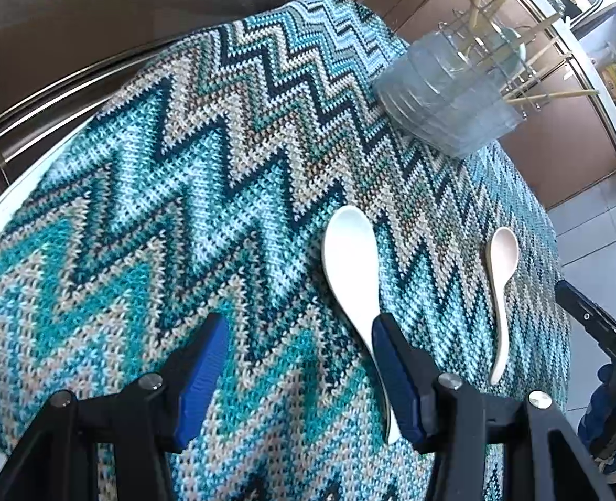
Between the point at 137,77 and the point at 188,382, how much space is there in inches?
6.17

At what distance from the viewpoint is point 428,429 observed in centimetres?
6.7

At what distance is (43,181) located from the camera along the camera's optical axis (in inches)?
4.00

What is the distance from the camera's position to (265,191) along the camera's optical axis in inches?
6.59

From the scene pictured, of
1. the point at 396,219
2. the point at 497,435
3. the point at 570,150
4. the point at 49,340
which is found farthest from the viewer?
the point at 570,150

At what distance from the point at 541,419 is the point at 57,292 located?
0.161 metres

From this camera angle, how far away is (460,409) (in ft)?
0.216

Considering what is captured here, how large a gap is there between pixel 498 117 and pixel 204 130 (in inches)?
10.26

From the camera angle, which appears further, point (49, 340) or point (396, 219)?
point (396, 219)

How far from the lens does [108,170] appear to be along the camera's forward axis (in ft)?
0.399

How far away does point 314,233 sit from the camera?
0.570 ft

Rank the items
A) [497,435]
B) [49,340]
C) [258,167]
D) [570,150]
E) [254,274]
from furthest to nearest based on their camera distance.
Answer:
[570,150]
[258,167]
[254,274]
[49,340]
[497,435]

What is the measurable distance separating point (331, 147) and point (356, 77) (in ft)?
0.380

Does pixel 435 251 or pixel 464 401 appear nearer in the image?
pixel 464 401

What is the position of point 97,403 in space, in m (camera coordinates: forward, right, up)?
(0.067, -0.057, -0.043)

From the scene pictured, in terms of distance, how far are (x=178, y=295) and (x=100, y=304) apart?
0.033 m

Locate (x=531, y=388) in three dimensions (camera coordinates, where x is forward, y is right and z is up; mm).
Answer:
(261, 240, -151)

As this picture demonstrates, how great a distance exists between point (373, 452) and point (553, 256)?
502 millimetres

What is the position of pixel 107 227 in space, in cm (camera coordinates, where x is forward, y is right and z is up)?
(11.4, -8.3, 0.9)

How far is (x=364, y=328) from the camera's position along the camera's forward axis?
6.32 inches

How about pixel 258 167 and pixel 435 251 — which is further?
pixel 435 251

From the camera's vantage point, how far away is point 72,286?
9.8cm

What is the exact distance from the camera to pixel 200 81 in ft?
0.529
